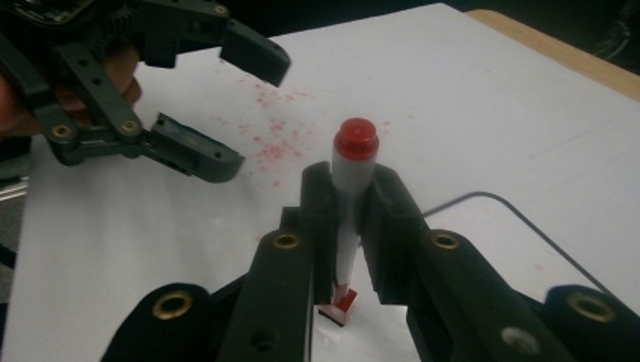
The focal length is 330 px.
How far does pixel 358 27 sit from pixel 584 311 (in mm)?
404

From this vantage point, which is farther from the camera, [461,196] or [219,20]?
[461,196]

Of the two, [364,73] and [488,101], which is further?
[364,73]

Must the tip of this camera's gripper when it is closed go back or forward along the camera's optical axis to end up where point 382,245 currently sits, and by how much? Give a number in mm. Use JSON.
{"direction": "back", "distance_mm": 34}

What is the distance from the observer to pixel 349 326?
0.160m

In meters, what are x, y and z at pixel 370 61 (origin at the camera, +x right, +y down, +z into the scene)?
(0.054, -0.127, 0.347)

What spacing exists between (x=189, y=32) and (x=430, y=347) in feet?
0.623

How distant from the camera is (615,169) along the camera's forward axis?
24.3cm

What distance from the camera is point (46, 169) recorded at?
23.3cm

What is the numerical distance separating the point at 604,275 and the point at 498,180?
8.0cm

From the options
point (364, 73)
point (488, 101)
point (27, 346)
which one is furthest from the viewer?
point (364, 73)

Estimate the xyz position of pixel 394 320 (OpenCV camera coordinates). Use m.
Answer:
(0.037, 0.070, 0.162)

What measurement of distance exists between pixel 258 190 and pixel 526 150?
0.208 m

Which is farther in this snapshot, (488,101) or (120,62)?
(488,101)

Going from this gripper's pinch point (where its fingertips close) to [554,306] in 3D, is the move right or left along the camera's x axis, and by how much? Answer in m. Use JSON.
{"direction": "right", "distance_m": 0.033}

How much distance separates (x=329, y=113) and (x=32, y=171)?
0.226 meters

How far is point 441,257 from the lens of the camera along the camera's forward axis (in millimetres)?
67

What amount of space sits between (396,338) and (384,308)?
0.015 m

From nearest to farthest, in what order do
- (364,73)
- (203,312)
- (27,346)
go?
(203,312) → (27,346) → (364,73)

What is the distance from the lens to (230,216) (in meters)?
0.209

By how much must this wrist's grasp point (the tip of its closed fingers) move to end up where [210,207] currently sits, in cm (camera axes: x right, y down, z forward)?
(-8.0, 1.1, 10.1)

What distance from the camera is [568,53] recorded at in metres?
0.403

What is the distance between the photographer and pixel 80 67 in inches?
5.26

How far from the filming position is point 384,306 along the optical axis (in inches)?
6.58

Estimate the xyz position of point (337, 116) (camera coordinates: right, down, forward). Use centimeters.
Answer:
(1.5, -5.4, 28.0)

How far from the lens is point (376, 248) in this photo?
83mm

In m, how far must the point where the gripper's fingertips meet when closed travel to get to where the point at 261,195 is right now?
0.119
